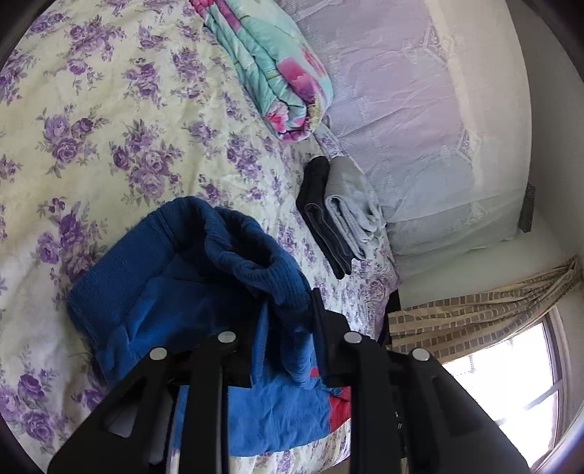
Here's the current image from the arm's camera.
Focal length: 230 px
Input: What distance is point x=100, y=175 from the camera at, in cm? Roughly is fine. Digits only.
Output: 11
Input: How far is point x=249, y=377 from me, looking through this camera, in cm? Roughly is fine. Digits only.
Output: 6
Input: which is deeper point x=324, y=175 or the rolled floral quilt
Write 'NOT_FOUND' for anything that's not in the picture.
Output: point x=324, y=175
